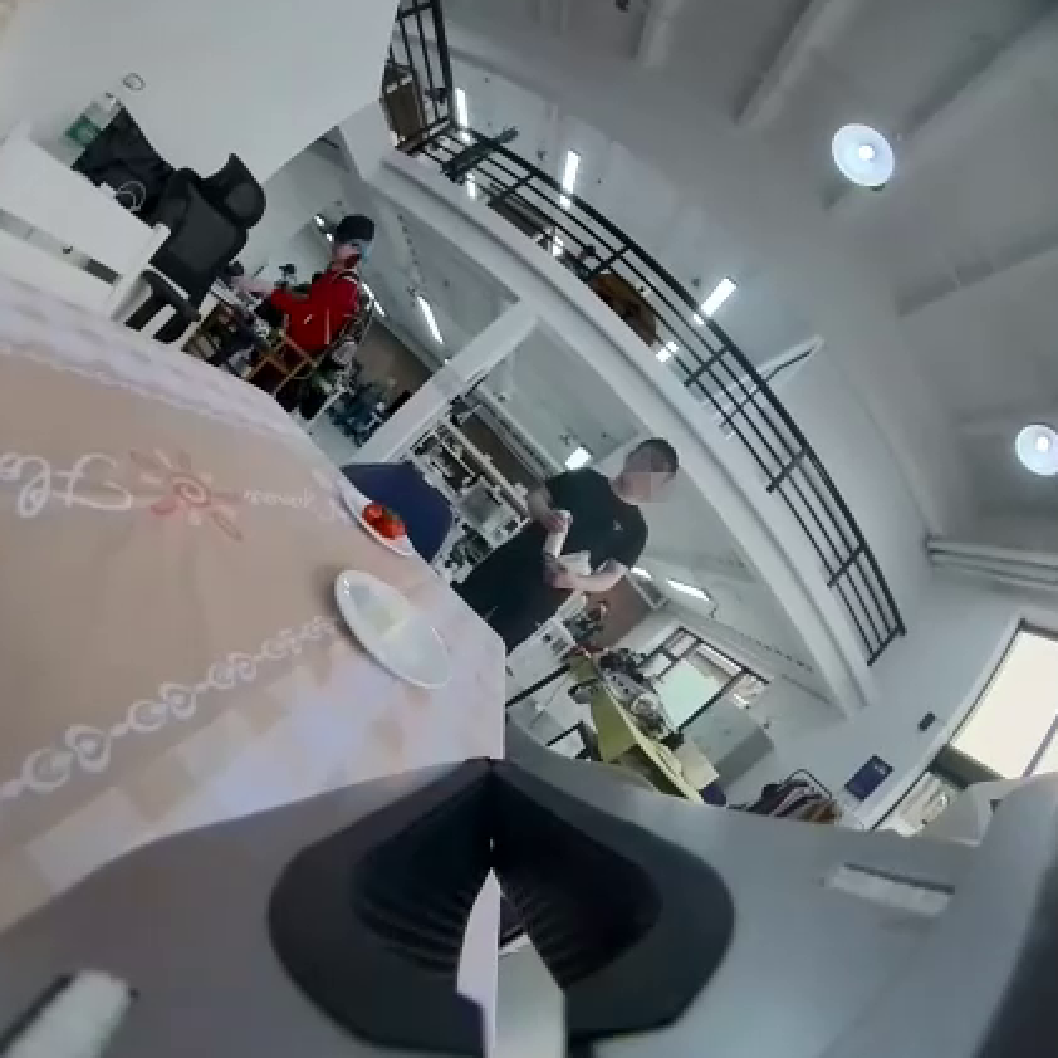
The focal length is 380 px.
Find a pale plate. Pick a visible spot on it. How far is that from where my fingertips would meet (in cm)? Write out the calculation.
Where the fingertips would meet: pixel (518, 751), depth ≈ 11.0 cm
Pale plate: pixel (393, 629), depth ≈ 38.5 cm
Ahead = object depth - fingertip depth = 38.5 - 11.0 = 27.5 cm
Right of the fingertips ≈ -11.1 cm
Down from the fingertips ≈ 0.2 cm
Total distance = √(ahead² + right² + down²) = √(27.5² + (-11.1)² + 0.2²) = 29.7 cm
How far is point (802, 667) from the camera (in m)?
3.59
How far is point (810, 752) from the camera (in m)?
3.18
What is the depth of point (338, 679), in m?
0.25
